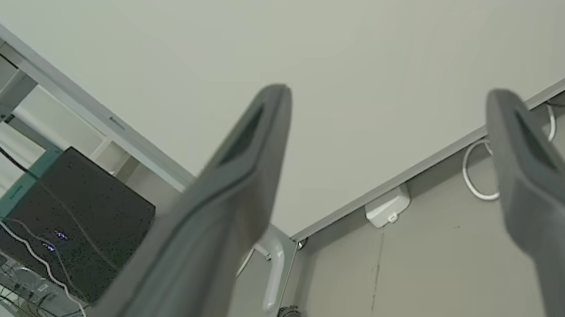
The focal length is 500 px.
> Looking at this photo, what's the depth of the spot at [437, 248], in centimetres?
84.5 cm
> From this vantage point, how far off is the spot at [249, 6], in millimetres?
763 mm
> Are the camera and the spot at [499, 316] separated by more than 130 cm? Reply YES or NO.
NO
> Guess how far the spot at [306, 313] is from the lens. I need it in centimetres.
103.9 cm
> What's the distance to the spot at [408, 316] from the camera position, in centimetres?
80.4 cm
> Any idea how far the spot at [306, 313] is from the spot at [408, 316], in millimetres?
282 mm
